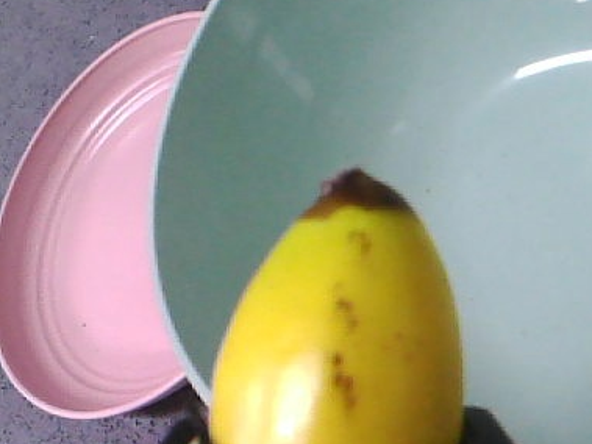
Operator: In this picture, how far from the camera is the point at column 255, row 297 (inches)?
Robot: approx. 4.1 in
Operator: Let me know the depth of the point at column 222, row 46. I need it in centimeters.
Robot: approx. 26.0 cm
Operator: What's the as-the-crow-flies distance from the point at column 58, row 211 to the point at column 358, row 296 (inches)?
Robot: approx. 14.1 in
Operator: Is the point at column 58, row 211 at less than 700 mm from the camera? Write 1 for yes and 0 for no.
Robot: 1
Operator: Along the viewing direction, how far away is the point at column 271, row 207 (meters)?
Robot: approx. 0.266 m
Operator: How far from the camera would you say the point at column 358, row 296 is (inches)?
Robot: approx. 3.8 in
